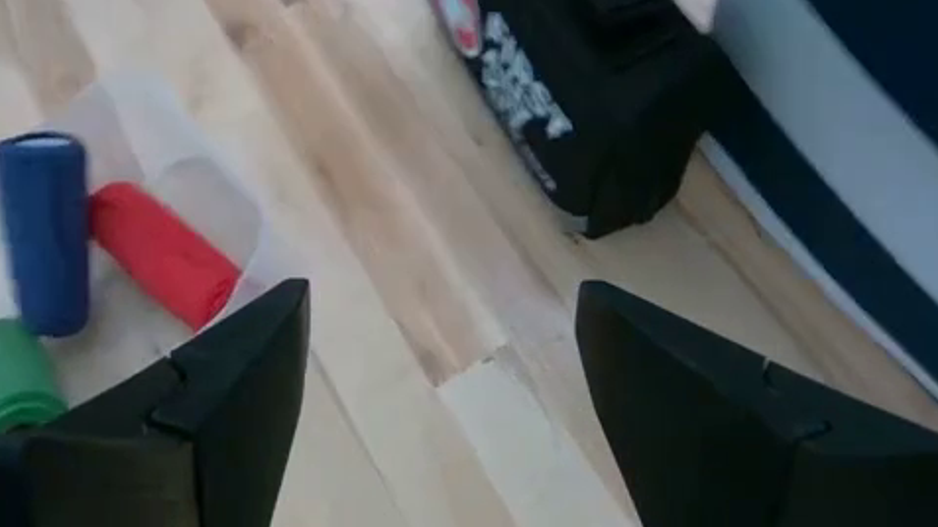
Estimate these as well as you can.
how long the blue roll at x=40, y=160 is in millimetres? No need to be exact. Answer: 105 millimeters
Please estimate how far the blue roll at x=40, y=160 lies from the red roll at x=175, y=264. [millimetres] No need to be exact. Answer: 80 millimeters
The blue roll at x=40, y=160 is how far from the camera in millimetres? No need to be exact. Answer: 299 millimeters
